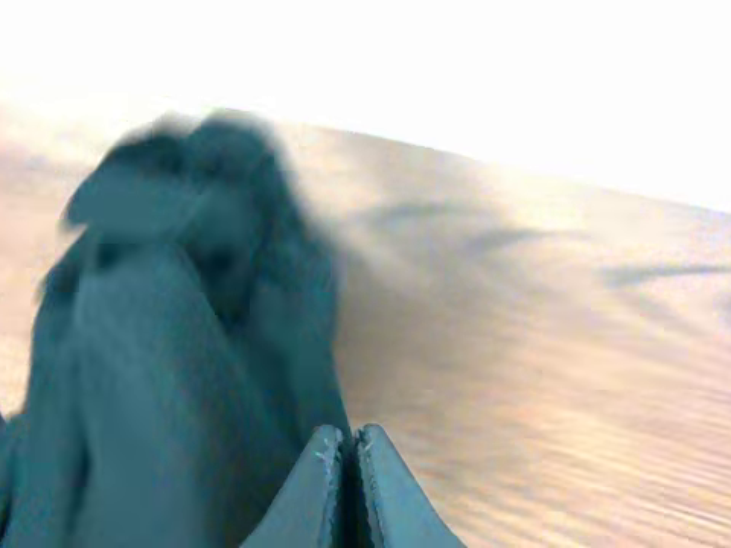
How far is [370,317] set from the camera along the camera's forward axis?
14.72 inches

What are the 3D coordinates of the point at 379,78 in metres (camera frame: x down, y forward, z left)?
(-0.161, 0.406, -0.012)

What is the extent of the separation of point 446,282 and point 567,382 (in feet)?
0.371

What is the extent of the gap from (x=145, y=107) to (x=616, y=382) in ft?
1.534

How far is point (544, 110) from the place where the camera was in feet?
1.300

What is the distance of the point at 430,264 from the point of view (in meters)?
0.399

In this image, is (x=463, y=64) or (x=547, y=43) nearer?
(x=547, y=43)

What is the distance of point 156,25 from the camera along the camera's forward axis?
411 mm

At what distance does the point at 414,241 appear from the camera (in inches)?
16.03

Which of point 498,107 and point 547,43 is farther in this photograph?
point 498,107

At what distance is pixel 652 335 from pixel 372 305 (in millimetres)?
214

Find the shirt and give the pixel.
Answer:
(165, 335)

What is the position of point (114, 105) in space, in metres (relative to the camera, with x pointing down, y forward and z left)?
(-0.160, 0.461, 0.238)

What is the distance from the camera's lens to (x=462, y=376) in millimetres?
357

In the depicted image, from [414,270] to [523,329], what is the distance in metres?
0.093

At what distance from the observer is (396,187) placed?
1.418ft

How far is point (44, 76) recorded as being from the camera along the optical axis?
0.474 meters

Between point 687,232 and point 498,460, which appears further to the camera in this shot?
point 687,232
